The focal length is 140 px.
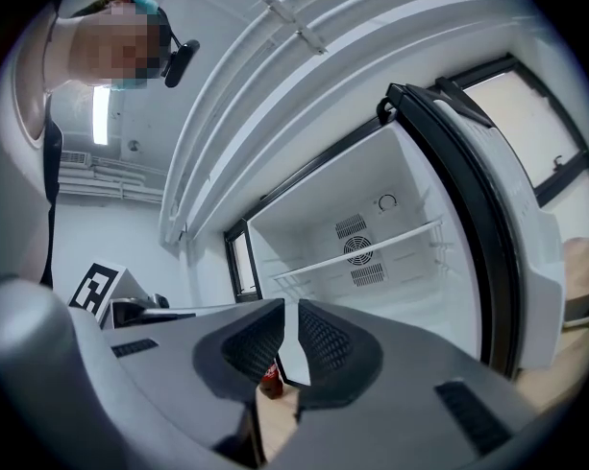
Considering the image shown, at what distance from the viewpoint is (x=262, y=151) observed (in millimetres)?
985

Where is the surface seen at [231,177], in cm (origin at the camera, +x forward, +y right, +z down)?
(124.5, -60.1, -54.1)

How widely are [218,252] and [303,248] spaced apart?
1617mm

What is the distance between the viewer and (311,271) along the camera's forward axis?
0.471m

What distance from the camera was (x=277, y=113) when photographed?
78.7cm

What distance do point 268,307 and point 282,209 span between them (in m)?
0.266

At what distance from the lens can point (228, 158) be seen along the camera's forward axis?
3.395ft

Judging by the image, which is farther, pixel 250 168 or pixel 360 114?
pixel 250 168

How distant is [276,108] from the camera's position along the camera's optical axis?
0.751 m

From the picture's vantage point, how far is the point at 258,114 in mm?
762

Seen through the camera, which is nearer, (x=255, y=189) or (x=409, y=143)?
(x=409, y=143)

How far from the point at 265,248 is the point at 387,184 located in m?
0.357

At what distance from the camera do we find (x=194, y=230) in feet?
6.470

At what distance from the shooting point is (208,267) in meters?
1.604

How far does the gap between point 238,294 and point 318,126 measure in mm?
1838

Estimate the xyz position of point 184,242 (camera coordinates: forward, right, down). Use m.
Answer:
(1.933, -1.725, 0.126)

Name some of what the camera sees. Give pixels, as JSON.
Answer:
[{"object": "shelf", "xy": [388, 242]}]

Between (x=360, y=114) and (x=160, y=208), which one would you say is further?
(x=160, y=208)
